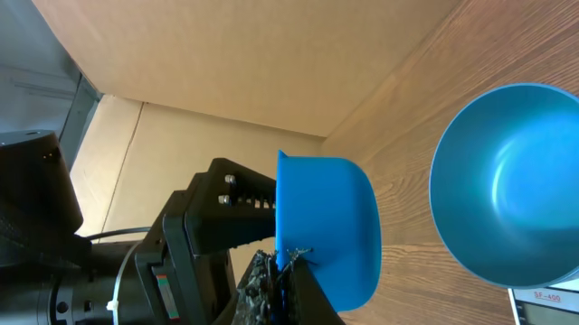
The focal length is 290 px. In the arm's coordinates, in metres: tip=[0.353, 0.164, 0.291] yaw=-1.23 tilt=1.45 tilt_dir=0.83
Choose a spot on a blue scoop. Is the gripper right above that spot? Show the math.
Blue scoop: pixel (327, 208)
Where the gripper would land: (339, 272)
Offset right in the picture ≈ 0.007 m (as if seen from straight overhead; perspective puts the point's pixel left of the landing spot)
Offset up in the picture ≈ 0.020 m
Picture right, in the arm's axes = (cos(yaw), sin(yaw)) = (cos(-1.23), sin(-1.23)) = (0.334, -0.942)
Picture up, in the arm's axes = (-sin(yaw), cos(yaw)) = (0.942, 0.334)
Move = offset right × picture right + offset up × picture up = 0.007 × (0.334, -0.942) + 0.020 × (0.942, 0.334) = (0.021, 0.000) m
Goal = tip + move = (0.353, 0.164) + (0.021, 0.000) = (0.374, 0.164) m
Length of the move = √(0.021² + 0.000²) = 0.021 m
Lined up (within 0.02 m)? 0.021 ≥ 0.02, so no
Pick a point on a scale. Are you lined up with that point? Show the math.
Scale: pixel (545, 306)
Where the gripper would land: (339, 272)
Offset right in the picture ≈ -0.133 m (as if seen from straight overhead; perspective puts the point's pixel right of the landing spot)
Offset up in the picture ≈ 0.026 m (as if seen from straight overhead; perspective puts the point's pixel below the landing spot)
Picture right, in the arm's axes = (cos(yaw), sin(yaw)) = (cos(-1.23), sin(-1.23)) = (0.334, -0.942)
Picture up, in the arm's axes = (-sin(yaw), cos(yaw)) = (0.942, 0.334)
Move = offset right × picture right + offset up × picture up = -0.133 × (0.334, -0.942) + 0.026 × (0.942, 0.334) = (-0.020, 0.134) m
Goal = tip + move = (0.353, 0.164) + (-0.020, 0.134) = (0.333, 0.298) m
Length of the move = √((-0.020)² + 0.134²) = 0.135 m
Lined up (within 0.02 m)? 0.135 ≥ 0.02, so no
